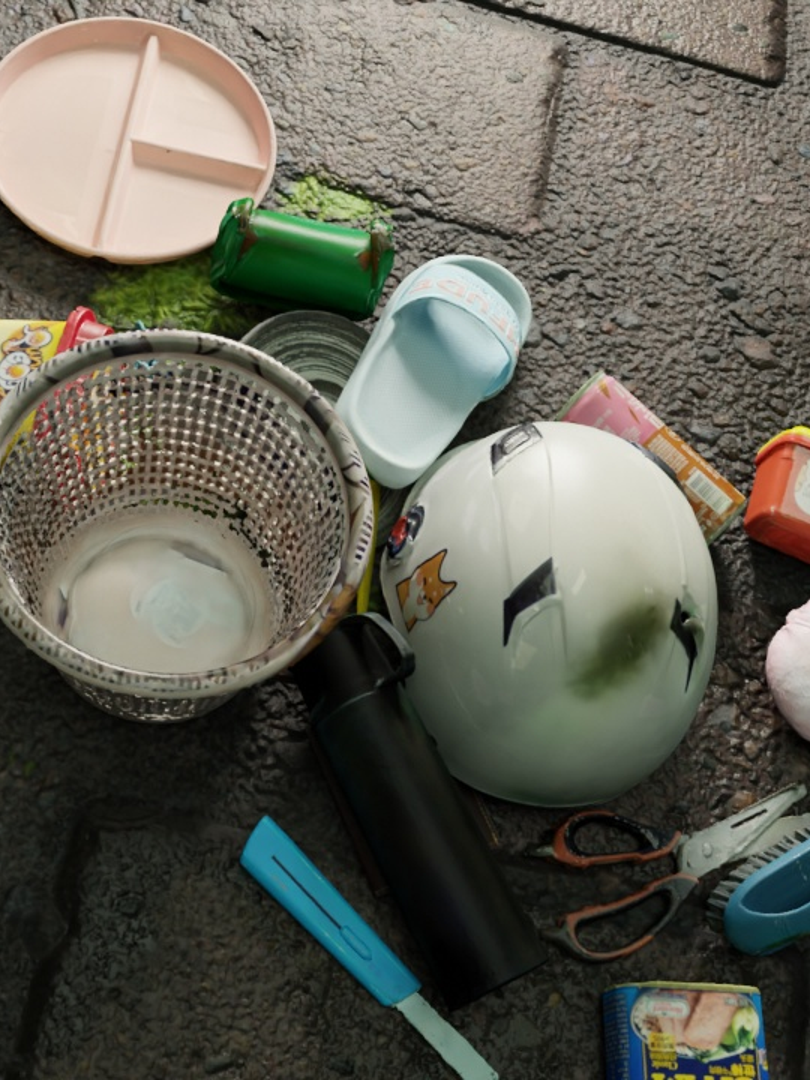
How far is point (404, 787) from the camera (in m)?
0.816
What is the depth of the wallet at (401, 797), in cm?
90.9
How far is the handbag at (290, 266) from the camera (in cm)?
100.0
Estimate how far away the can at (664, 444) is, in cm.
102.4
